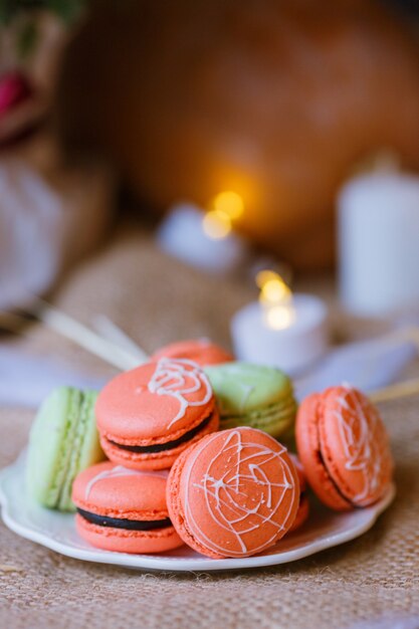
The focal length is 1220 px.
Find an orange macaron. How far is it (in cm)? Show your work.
Location: (233, 493)
Endpoints: (177, 531), (288, 456)
Apparent span = √((288 - 177)² + (531 - 456)²) = 134 px
Real span ≈ 4.2 cm
Distance from the camera = focal length · real span / apparent span = 1220 · 4.2 / 134 = 38.2 cm
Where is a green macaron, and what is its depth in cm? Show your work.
Location: (61, 446)
Endpoints: (46, 505), (75, 389)
Apparent span = √((75 - 46)² + (505 - 389)²) = 120 px
Real span ≈ 4.1 cm
Distance from the camera = focal length · real span / apparent span = 1220 · 4.1 / 120 = 41.7 cm
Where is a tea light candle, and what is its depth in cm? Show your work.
Location: (280, 328)
Endpoints: (234, 315), (327, 341)
Apparent span = √((327 - 234)² + (341 - 315)²) = 97 px
Real span ≈ 4.6 cm
Distance from the camera = focal length · real span / apparent span = 1220 · 4.6 / 97 = 57.9 cm
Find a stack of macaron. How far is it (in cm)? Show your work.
Location: (203, 455)
Endpoints: (28, 461), (387, 449)
Apparent span = √((387 - 28)² + (461 - 449)²) = 359 px
Real span ≈ 11.7 cm
Distance from the camera = focal length · real span / apparent span = 1220 · 11.7 / 359 = 39.8 cm
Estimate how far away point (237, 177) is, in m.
0.725
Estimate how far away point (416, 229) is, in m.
0.667
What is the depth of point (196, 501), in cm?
38.0
